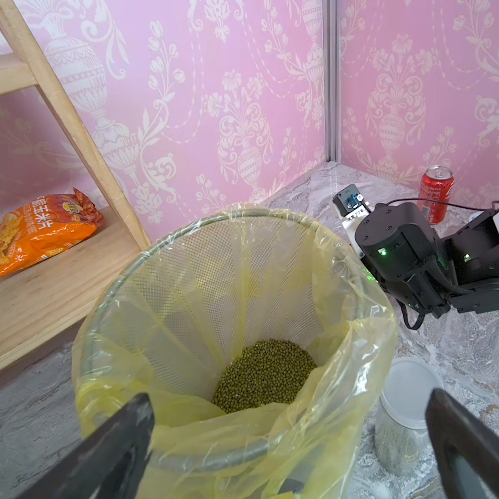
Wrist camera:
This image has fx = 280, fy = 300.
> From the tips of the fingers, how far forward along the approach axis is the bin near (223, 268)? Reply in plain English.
Projected onto the approach axis, the distance from the fingertips to the bin comes to 24.1 cm.
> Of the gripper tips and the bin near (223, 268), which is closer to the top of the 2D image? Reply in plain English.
The bin near (223, 268) is closer to the top edge than the gripper tips.
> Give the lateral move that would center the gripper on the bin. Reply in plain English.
The lateral move that lines the hand up with the bin is 8.5 cm to the left.
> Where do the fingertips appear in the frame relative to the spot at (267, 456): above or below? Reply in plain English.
In the frame, the fingertips are above the spot at (267, 456).
